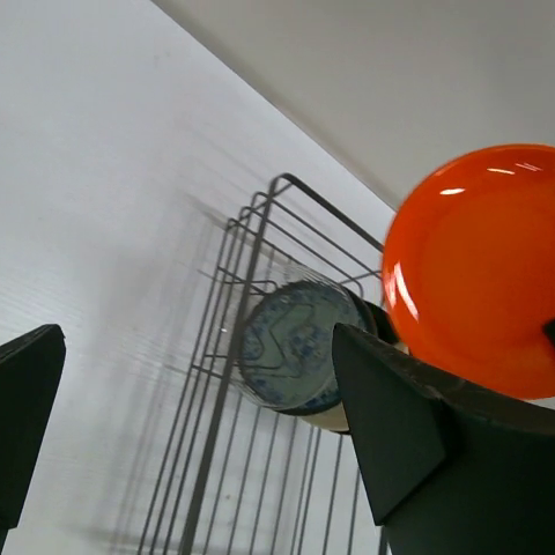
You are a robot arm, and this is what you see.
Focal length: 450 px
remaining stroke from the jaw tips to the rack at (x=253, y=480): 6.5 centimetres
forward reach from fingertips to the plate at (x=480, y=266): 10.0 centimetres
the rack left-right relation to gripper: right
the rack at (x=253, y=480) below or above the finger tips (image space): below
